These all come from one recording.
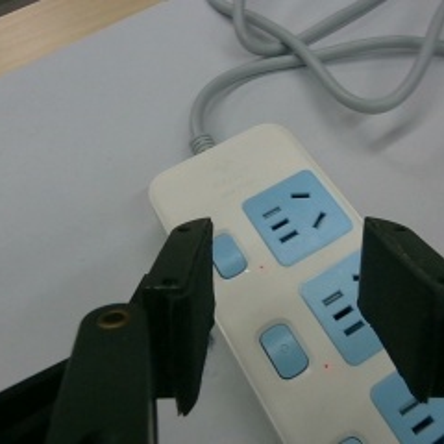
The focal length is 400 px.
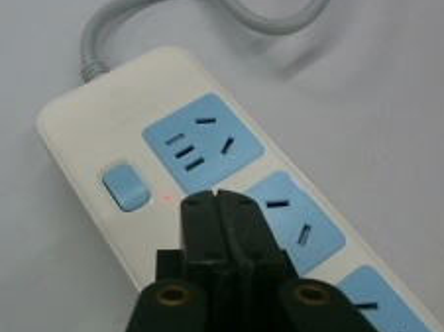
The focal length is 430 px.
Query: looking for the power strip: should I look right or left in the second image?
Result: left
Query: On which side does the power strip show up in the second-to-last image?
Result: right
